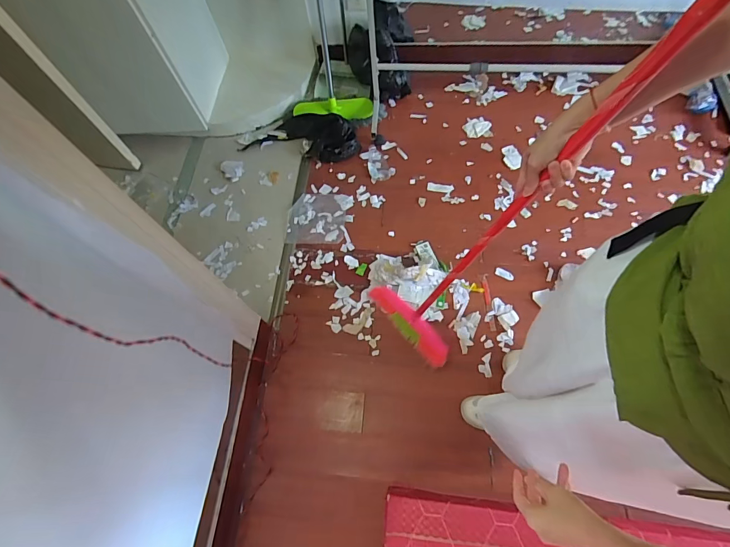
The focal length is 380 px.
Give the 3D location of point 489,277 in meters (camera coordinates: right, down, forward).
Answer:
(0.452, 0.013, 1.361)

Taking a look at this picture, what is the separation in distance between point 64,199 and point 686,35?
2.419 feet

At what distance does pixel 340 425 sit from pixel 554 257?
3.175ft

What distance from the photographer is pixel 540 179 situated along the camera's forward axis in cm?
55.3

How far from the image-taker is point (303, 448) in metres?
1.191

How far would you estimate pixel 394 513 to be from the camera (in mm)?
818

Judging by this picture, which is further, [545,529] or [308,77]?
[308,77]

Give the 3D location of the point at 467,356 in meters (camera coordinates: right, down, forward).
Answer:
(0.346, 0.282, 1.271)

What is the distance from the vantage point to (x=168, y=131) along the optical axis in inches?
63.53

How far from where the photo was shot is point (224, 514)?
1120 millimetres

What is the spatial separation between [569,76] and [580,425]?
1.637 meters

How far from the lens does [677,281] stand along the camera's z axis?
1.247ft

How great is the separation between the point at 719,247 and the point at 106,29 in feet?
5.422

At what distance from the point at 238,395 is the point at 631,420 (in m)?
1.054

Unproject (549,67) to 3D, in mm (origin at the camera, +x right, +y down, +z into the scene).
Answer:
(737, -823, 1496)

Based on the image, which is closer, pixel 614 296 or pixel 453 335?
pixel 614 296

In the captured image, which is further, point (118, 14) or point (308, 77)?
point (308, 77)

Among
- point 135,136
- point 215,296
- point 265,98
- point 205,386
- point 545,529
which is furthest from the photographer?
point 265,98

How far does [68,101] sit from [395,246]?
4.060 feet

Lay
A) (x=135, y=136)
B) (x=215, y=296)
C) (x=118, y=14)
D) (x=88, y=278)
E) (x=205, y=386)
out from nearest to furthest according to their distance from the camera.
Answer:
(x=88, y=278) < (x=215, y=296) < (x=205, y=386) < (x=118, y=14) < (x=135, y=136)

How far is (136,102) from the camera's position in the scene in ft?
4.844

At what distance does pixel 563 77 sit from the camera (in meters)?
1.633

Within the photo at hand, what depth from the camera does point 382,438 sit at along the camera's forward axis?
1193 mm
